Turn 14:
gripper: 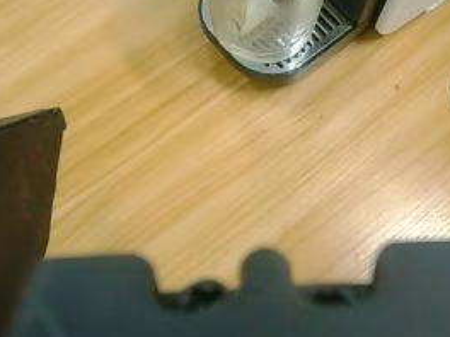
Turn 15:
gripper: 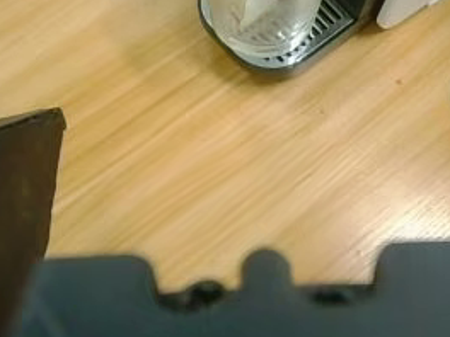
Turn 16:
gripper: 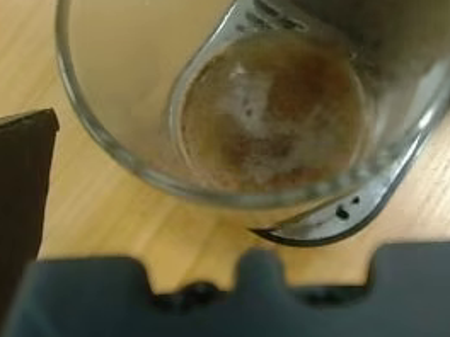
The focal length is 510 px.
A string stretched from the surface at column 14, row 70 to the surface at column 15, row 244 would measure 13.5 centimetres.
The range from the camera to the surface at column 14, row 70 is 21.4 centimetres.
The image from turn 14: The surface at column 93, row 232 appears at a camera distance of 29.9 centimetres.
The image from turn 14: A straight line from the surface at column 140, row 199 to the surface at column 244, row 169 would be 6.5 centimetres long.
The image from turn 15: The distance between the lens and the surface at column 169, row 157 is 30.7 centimetres.
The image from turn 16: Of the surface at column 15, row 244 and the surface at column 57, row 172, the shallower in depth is the surface at column 15, row 244.
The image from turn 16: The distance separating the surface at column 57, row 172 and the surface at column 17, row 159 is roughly 10.0 centimetres.
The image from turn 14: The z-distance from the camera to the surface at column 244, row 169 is 31.0 centimetres.
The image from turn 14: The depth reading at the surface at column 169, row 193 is 30.5 centimetres.
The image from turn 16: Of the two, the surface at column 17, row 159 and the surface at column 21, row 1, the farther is the surface at column 21, row 1.
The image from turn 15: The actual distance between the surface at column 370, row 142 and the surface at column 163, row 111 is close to 13.1 centimetres.
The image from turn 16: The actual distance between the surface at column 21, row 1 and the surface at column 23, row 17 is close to 0.9 centimetres.
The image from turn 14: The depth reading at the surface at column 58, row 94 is 32.4 centimetres.
